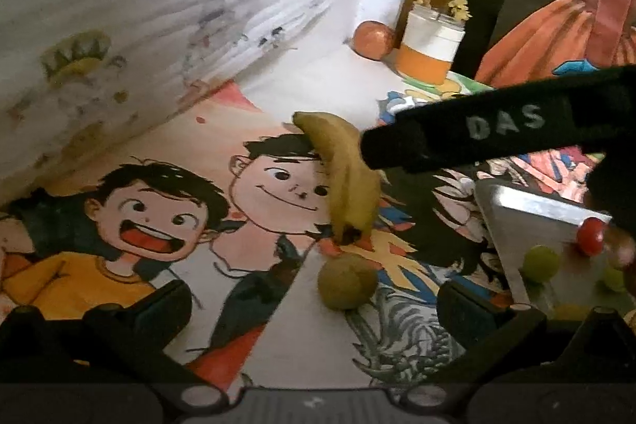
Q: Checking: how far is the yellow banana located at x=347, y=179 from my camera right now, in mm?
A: 212 millimetres.
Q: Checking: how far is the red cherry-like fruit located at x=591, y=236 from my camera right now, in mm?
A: 253 millimetres.
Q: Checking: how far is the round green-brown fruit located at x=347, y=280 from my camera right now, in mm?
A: 167 millimetres.
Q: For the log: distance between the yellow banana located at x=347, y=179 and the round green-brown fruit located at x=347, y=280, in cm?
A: 6.4 centimetres.
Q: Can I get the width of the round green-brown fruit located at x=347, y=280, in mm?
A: 28 millimetres.
